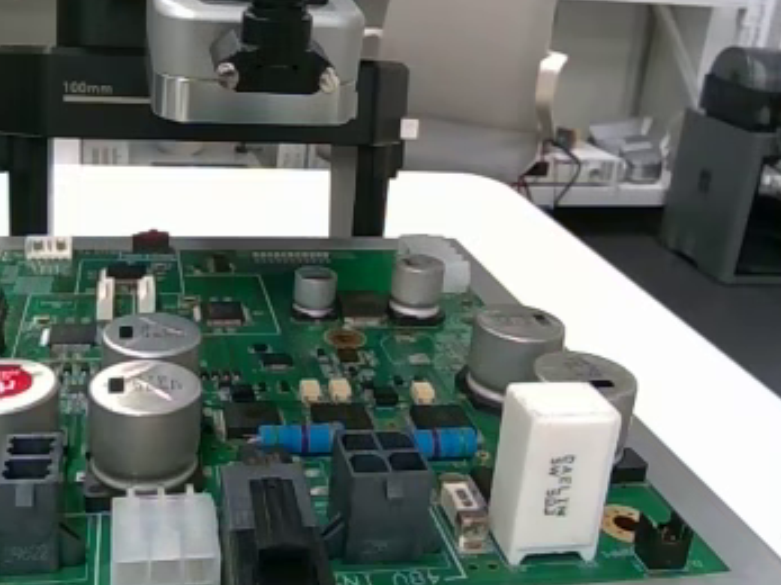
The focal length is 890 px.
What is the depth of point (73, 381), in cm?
18.1
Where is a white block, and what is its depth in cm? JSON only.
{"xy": [554, 464], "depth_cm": 12.9}
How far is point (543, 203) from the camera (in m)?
2.939
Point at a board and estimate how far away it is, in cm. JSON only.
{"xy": [266, 289], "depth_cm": 22.9}
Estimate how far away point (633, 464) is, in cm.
15.3
